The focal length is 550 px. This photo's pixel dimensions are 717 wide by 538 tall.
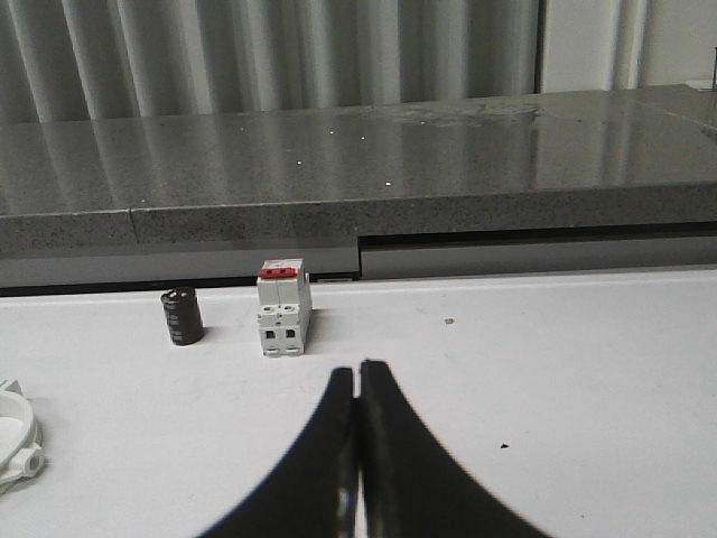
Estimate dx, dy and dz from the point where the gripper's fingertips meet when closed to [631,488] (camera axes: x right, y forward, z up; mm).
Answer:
(160, 211, -105)

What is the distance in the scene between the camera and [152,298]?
595 millimetres

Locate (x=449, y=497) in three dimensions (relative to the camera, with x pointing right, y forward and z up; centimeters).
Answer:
(1.2, 6.8, -2.9)

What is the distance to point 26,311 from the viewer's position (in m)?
0.590

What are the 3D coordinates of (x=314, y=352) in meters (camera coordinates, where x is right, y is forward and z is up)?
(-0.035, 0.480, -0.084)

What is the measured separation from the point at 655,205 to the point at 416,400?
318 millimetres

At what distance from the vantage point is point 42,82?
42.78 inches

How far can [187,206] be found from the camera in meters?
0.563

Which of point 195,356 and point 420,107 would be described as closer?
point 195,356

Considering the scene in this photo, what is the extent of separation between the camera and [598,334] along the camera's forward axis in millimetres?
477

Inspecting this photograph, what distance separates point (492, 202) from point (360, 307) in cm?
16.7

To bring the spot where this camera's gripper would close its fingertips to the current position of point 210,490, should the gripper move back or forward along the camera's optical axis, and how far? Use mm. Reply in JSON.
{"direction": "forward", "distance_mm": 232}

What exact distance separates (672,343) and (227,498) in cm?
36.7

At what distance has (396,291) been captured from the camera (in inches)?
22.47

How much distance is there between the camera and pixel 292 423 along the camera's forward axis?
0.399m

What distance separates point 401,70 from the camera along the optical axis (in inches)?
41.03

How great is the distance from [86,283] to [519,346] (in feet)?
1.532

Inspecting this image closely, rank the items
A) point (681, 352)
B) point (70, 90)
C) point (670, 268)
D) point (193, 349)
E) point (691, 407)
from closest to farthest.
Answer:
1. point (691, 407)
2. point (681, 352)
3. point (193, 349)
4. point (670, 268)
5. point (70, 90)

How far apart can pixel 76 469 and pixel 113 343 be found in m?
0.161

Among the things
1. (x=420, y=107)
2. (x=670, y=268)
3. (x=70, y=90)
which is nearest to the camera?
(x=670, y=268)

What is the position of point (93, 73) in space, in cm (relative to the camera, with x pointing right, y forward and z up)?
(-50.7, 108.1, 35.4)

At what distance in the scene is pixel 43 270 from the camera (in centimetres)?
61.9

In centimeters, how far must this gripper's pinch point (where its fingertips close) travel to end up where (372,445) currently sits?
3.2

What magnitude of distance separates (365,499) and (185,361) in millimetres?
415

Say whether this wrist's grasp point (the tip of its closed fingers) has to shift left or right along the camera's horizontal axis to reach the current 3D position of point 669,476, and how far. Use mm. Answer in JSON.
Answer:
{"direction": "right", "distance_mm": 185}

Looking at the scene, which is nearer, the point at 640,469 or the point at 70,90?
the point at 640,469
